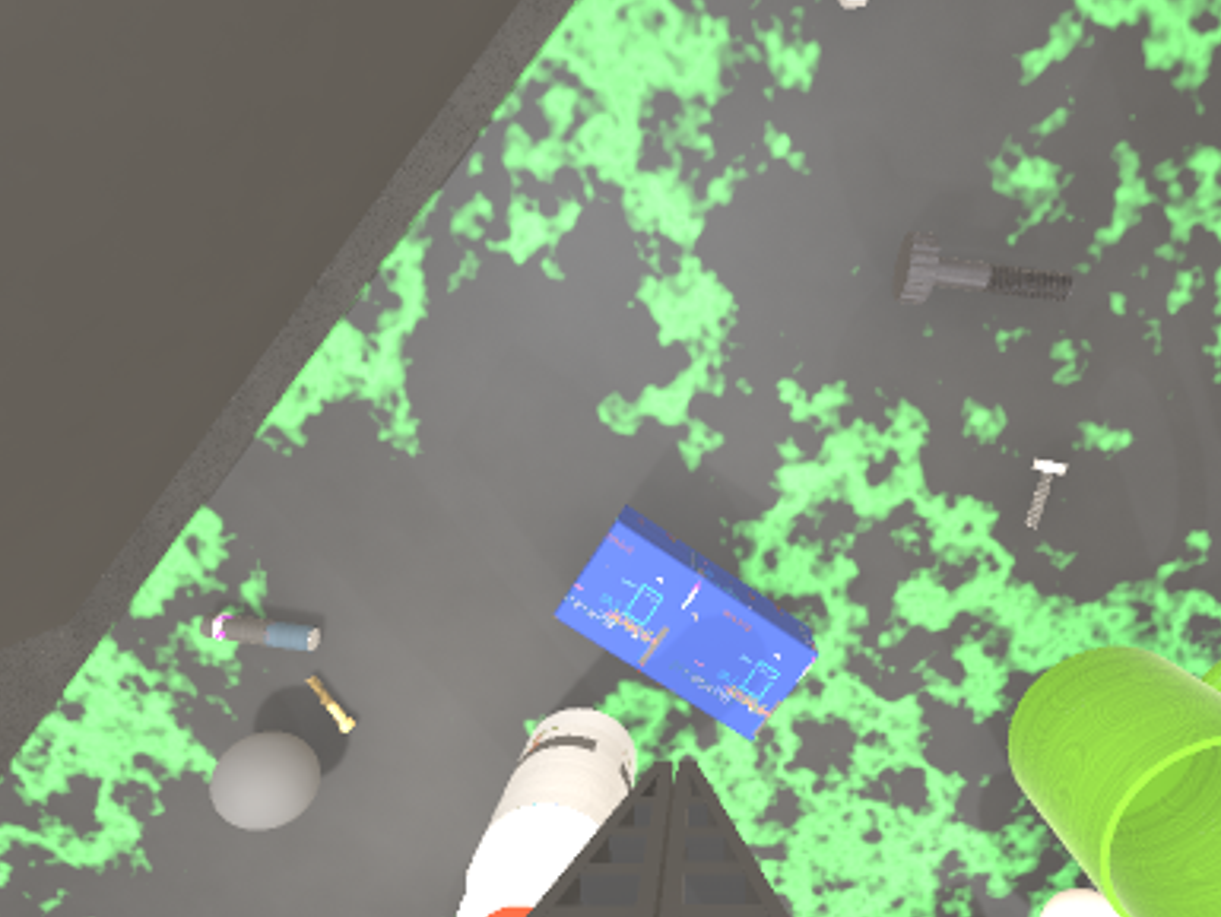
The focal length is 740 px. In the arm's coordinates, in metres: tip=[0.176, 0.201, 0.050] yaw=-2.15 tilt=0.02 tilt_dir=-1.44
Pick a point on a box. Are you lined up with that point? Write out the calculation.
Box: at (689, 623)
Going straight down, the gripper lands at: (686, 625)
Error right in the picture ≈ 0.001 m
Error up in the picture ≈ 0.001 m
Picture right, in the arm's axes = (cos(yaw), sin(yaw)) = (cos(-2.15), sin(-2.15)) = (-0.547, -0.837)
Picture up, in the arm's axes = (-sin(yaw), cos(yaw)) = (0.837, -0.547)
Move = error right * picture right + error up * picture up = 0.001 * (-0.547, -0.837) + 0.001 * (0.837, -0.547) = (0.000, -0.001) m
Goal = tip + move = (0.176, 0.201) + (0.000, -0.001) = (0.176, 0.200) m
Distance to move = sqrt(0.000^2 + (-0.001)^2) = 0.001 m
Lined up (within 0.02 m)? 0.001 < 0.02, so yes
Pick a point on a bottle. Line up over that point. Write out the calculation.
Bottle: at (543, 823)
Going straight down, the gripper lands at: (686, 625)
Error right in the picture ≈ -0.047 m
Error up in the picture ≈ -0.050 m
Picture right, in the arm's axes = (cos(yaw), sin(yaw)) = (cos(-2.15), sin(-2.15)) = (-0.547, -0.837)
Picture up, in the arm's axes = (-sin(yaw), cos(yaw)) = (0.837, -0.547)
Move = error right * picture right + error up * picture up = -0.047 * (-0.547, -0.837) + (-0.050) * (0.837, -0.547) = (-0.016, 0.067) m
Goal = tip + move = (0.176, 0.201) + (-0.016, 0.067) = (0.160, 0.268) m
Distance to move = sqrt((-0.016)^2 + 0.067^2) = 0.069 m
Lined up before the move (within 0.02 m)? 0.069 >= 0.02, so no
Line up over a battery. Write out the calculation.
Battery: at (258, 633)
Going straight down, the gripper lands at: (686, 625)
Error right in the picture ≈ -0.178 m
Error up in the picture ≈ -0.009 m
Picture right, in the arm's axes = (cos(yaw), sin(yaw)) = (cos(-2.15), sin(-2.15)) = (-0.547, -0.837)
Picture up, in the arm's axes = (-sin(yaw), cos(yaw)) = (0.837, -0.547)
Move = error right * picture right + error up * picture up = -0.178 * (-0.547, -0.837) + (-0.009) * (0.837, -0.547) = (0.090, 0.154) m
Goal = tip + move = (0.176, 0.201) + (0.090, 0.154) = (0.266, 0.355) m
Distance to move = sqrt(0.090^2 + 0.154^2) = 0.178 m
Lined up before the move (within 0.02 m)? 0.178 >= 0.02, so no
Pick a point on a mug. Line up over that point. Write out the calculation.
Mug: at (1203, 817)
Going straight down, the gripper lands at: (686, 625)
Error right in the picture ≈ 0.215 m
Error up in the picture ≈ -0.091 m
Picture right, in the arm's axes = (cos(yaw), sin(yaw)) = (cos(-2.15), sin(-2.15)) = (-0.547, -0.837)
Picture up, in the arm's axes = (-sin(yaw), cos(yaw)) = (0.837, -0.547)
Move = error right * picture right + error up * picture up = 0.215 * (-0.547, -0.837) + (-0.091) * (0.837, -0.547) = (-0.194, -0.130) m
Goal = tip + move = (0.176, 0.201) + (-0.194, -0.130) = (-0.018, 0.071) m
Distance to move = sqrt((-0.194)^2 + (-0.130)^2) = 0.234 m
Lined up before the move (within 0.02 m)? 0.234 >= 0.02, so no
